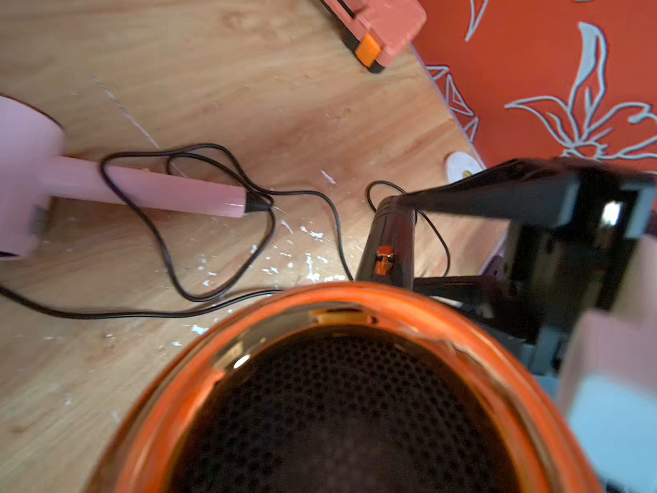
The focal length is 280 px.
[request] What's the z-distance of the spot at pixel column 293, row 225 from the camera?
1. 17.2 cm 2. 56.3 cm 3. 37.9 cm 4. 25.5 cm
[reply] 3
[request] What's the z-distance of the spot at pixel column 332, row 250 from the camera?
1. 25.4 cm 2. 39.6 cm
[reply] 2
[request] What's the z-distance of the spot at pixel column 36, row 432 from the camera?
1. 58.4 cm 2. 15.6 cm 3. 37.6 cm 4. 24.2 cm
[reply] 4
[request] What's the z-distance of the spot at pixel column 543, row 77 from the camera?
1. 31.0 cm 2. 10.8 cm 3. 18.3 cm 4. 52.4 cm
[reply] 4
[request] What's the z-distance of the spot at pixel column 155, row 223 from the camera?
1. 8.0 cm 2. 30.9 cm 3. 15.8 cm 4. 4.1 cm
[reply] 2
